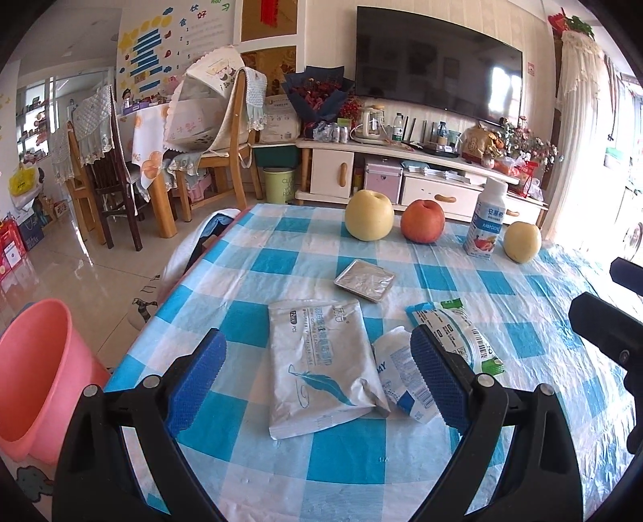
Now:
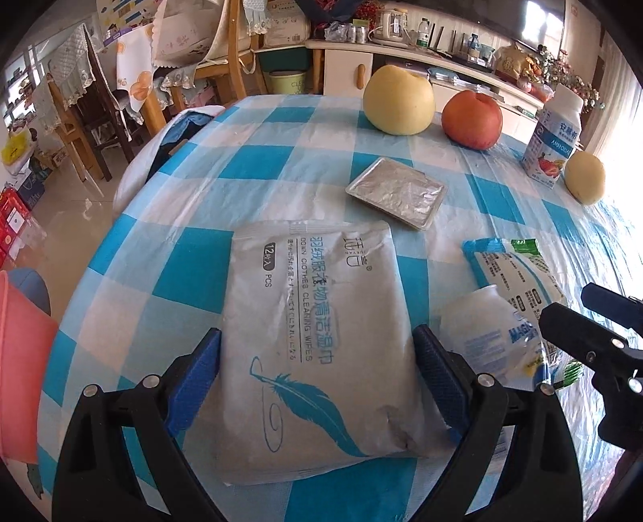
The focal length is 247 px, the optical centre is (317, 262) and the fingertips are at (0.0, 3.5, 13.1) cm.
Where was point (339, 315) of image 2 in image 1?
[333, 344]
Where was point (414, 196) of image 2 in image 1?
[375, 283]
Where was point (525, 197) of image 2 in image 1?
[461, 271]
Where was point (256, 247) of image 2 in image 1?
[284, 313]
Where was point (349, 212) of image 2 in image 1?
[336, 294]
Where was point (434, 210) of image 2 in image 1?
[387, 290]
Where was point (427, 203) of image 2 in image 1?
[383, 286]
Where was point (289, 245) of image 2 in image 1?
[304, 312]
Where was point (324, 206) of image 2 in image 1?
[321, 291]
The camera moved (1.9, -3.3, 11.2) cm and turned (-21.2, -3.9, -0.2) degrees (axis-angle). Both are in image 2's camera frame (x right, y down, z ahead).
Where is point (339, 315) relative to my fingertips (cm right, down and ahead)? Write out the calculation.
Match in image 1: (333, 344)
Lens distortion: small
Corrected for the turn = (333, 344) rotated by (21.2, 3.9, 0.2) degrees = (349, 250)
Parallax in y = 250 - 315 = -65 px
Pixels from centre = 250 - 262 = -12 px
Depth = (focal length · move down - pixels from centre · move ahead) / parallax = (247 · (-3.3) - (-12) · 11.2) / (-65) = (-815.1 - (-134.4)) / (-65) = -680.7 / (-65) = 10.5 cm
Right of the camera = (x - centre x) · depth / focal length = (339 - 317) · 10.5 / 247 = 0.9 cm
Down from the camera = (y - centre y) · depth / focal length = (315 - 262) · 10.5 / 247 = 2.3 cm
Offset = (right, down, depth) - fingertips = (0.9, 2.3, 10.5) - (0.0, 3.5, 13.1) = (0.9, -1.2, -2.6) cm
Is that point where the fingertips would close? maybe
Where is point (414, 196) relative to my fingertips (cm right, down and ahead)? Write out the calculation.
Match in image 1: (375, 283)
Lens distortion: too large to triangulate
Depth by eye ≈ 16.2 cm
Right of the camera ≈ 6.9 cm
Down from the camera ≈ -4.7 cm
Offset = (right, down, depth) - fingertips = (6.9, -4.7, 16.2) - (0.0, 3.5, 13.1) = (6.9, -8.2, 3.1) cm
Is that point where the fingertips would close? no
